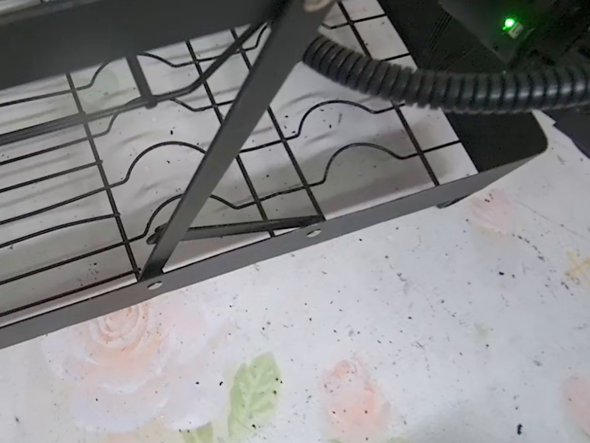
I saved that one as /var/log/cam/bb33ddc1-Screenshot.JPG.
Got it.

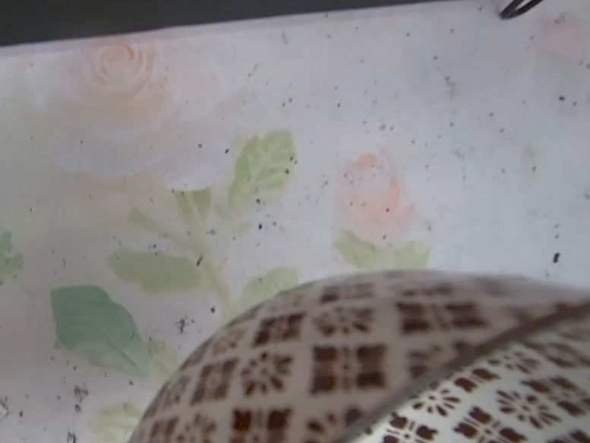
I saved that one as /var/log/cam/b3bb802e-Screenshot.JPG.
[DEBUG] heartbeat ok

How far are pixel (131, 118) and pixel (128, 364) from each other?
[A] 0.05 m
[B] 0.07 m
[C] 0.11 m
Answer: C
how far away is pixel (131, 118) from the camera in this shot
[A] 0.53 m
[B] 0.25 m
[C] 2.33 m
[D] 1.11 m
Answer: B
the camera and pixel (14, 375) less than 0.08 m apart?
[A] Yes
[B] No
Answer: B
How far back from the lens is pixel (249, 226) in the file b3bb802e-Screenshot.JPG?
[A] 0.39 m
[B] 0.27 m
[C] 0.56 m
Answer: B
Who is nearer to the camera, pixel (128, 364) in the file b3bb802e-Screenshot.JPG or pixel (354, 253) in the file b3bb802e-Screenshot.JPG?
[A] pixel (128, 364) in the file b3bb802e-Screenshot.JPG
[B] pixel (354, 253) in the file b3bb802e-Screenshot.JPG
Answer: A
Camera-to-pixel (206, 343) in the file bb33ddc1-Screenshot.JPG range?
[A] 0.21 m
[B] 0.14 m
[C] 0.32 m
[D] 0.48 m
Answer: C
